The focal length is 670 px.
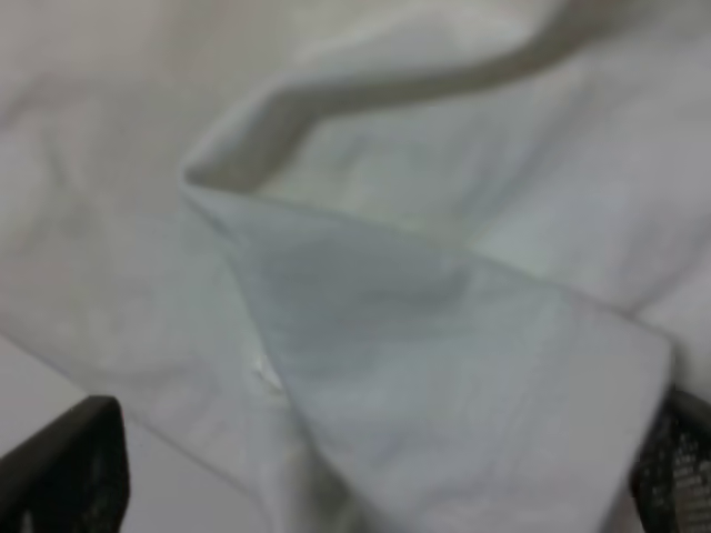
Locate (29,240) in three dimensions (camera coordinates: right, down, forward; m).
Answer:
(-0.110, -0.010, 0.230)

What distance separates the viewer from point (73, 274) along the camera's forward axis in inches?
9.07

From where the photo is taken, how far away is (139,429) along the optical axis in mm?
239

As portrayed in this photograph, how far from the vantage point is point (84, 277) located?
0.229m

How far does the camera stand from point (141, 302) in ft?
0.745

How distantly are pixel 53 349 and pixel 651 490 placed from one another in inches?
7.95

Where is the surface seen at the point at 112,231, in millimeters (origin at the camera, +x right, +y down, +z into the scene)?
(-79, -13, 222)

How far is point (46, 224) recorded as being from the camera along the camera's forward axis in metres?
0.227

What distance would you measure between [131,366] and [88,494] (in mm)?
132

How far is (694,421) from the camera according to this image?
3.95 inches

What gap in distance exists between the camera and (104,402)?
0.115 m

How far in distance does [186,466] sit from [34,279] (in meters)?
0.084

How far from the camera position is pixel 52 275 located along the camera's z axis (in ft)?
0.762

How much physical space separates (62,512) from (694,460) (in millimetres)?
92

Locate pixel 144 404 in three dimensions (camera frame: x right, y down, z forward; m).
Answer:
(-0.073, 0.047, 0.236)

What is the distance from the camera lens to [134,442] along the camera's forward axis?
0.793 ft
